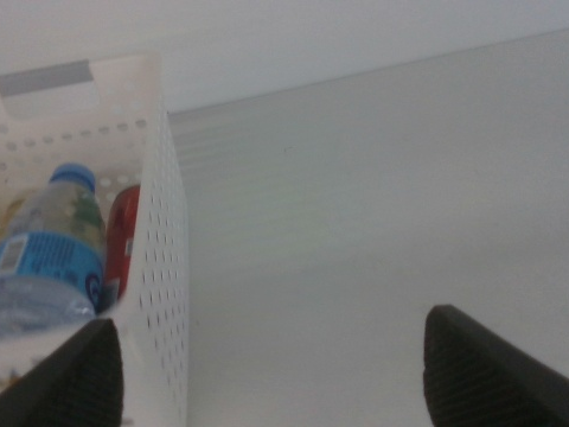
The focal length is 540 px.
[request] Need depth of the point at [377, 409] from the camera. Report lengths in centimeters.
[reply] Somewhere near 31.5 cm.
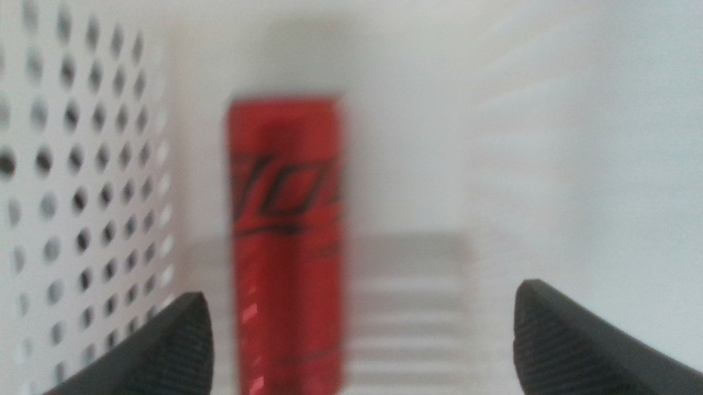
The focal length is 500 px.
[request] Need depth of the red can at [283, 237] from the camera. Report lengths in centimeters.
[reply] Somewhere near 19.6 cm.
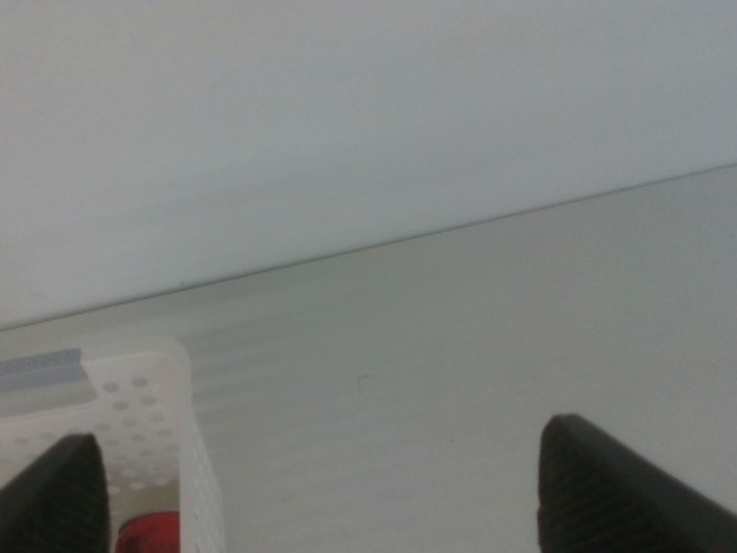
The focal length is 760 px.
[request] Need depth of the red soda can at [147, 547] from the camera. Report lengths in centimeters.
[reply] Somewhere near 43.9 cm.
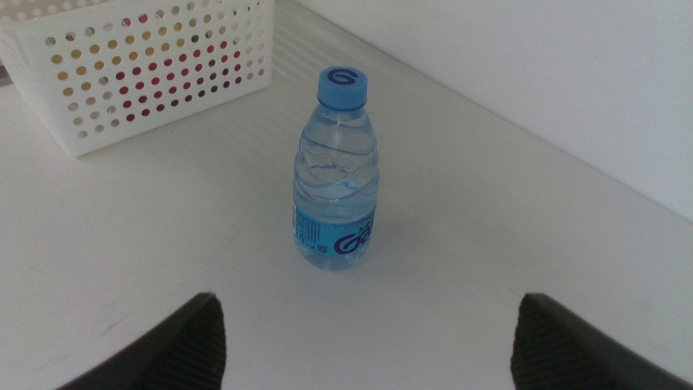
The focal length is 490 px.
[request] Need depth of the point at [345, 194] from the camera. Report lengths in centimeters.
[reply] Somewhere near 34.0 cm.
